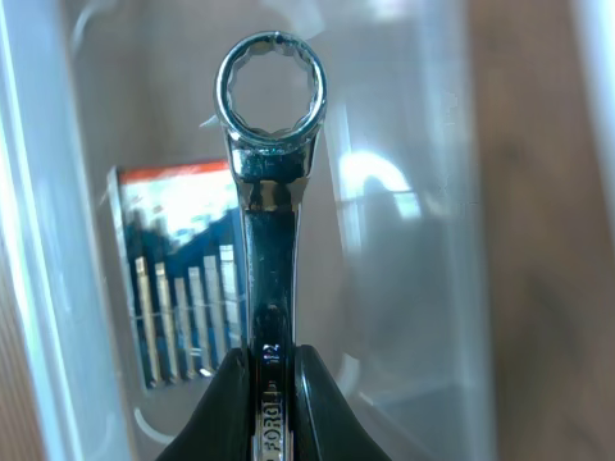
If you measured from the camera, would the spot at pixel column 367, row 392 or the spot at pixel column 30, row 256 be closer?
spot at pixel column 30, row 256

I want to know how far the spot at pixel column 297, row 433 is from the camera. [meters] Number only.
0.06

The spot at pixel column 165, row 307 is how far from the camera (meters)? Number only.
0.24

